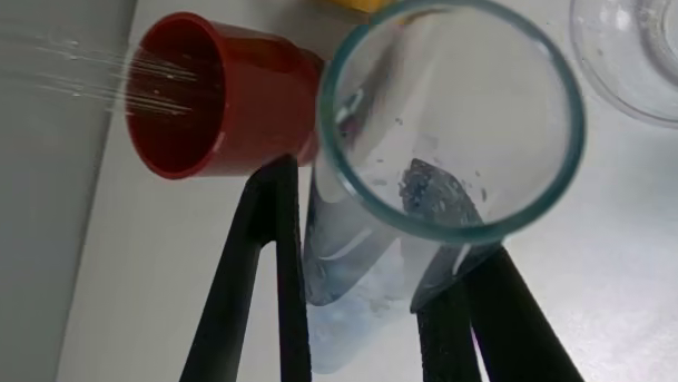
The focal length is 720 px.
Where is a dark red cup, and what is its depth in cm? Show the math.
Pixel: (225, 140)
Edge pixels: (217, 174), (227, 26)
Size in pixels = sqrt((227 - 217)^2 + (174 - 26)^2) = 148 px
True size: about 7.1 cm
Distance from the camera = focal length * true size / size in pixels = 720 * 7.1 / 148 = 34.5 cm
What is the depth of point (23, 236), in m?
0.542
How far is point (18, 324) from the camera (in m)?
0.569
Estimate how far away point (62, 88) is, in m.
0.514
